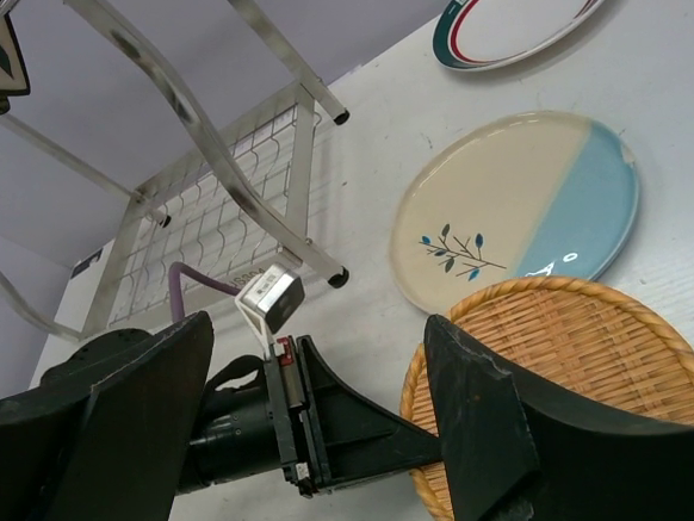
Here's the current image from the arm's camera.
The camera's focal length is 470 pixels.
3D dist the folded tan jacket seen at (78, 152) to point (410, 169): No folded tan jacket in this image.
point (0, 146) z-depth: 30.3 in.
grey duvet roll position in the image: No grey duvet roll visible.
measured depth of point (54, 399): 3.0 in.
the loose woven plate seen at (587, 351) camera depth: 11.5 in.
